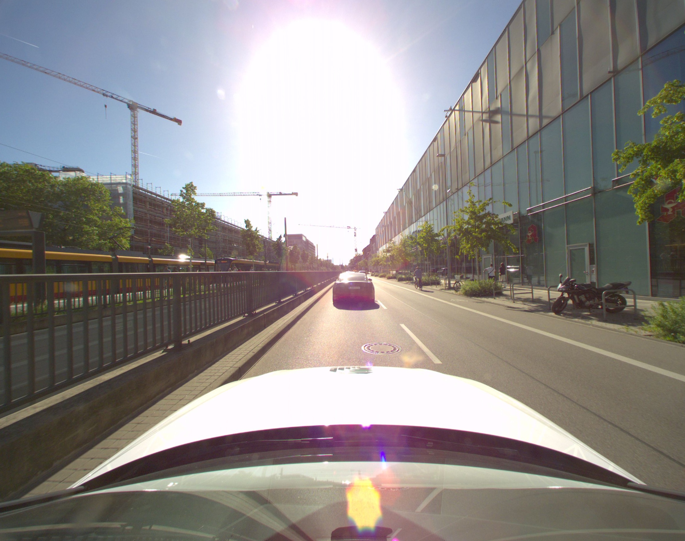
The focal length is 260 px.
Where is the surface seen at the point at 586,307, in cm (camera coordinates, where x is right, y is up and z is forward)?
(785, -124, 843)

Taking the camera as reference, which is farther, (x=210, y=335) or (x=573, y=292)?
(x=573, y=292)

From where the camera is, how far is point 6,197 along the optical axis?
3489 centimetres

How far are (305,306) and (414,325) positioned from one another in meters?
4.48

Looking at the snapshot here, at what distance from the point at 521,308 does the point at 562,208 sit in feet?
24.2

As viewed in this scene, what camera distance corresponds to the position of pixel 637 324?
6.46 m

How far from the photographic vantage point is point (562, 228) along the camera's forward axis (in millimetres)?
13381

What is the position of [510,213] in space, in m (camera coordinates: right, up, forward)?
(10.93, 3.67, 17.16)

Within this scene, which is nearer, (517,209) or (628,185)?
(628,185)

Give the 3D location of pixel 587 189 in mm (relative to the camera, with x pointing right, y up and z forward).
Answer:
(11128, 3651, 11859)

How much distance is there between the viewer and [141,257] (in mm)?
21480

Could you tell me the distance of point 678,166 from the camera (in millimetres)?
4740

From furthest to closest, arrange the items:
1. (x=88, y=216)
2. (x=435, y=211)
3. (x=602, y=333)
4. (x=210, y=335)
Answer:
(x=88, y=216) > (x=435, y=211) > (x=602, y=333) > (x=210, y=335)

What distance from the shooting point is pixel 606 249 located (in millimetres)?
11143

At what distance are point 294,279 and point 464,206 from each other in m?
11.0

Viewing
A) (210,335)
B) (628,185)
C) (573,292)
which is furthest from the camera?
(573,292)

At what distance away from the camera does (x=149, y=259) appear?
73.3 feet

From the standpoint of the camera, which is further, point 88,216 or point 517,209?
point 88,216

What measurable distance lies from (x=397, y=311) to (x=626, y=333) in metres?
5.71

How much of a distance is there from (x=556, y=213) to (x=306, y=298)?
45.6 ft

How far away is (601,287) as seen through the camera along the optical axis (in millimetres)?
8102

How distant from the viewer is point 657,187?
5904mm

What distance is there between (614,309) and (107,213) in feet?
200
